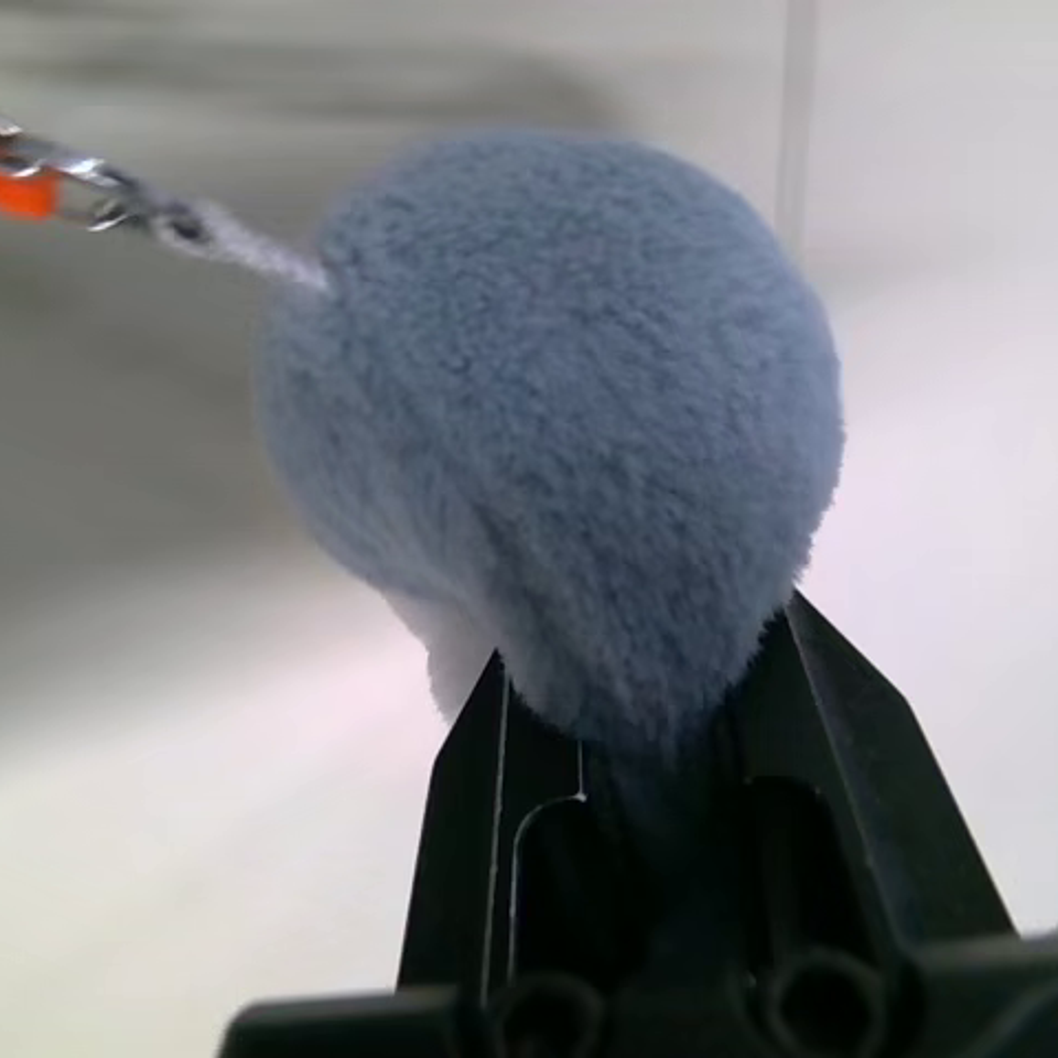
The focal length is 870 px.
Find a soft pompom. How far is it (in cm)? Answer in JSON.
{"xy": [554, 395], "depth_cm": 6.2}
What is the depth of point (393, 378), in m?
0.063
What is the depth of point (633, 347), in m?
0.063
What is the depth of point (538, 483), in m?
0.062
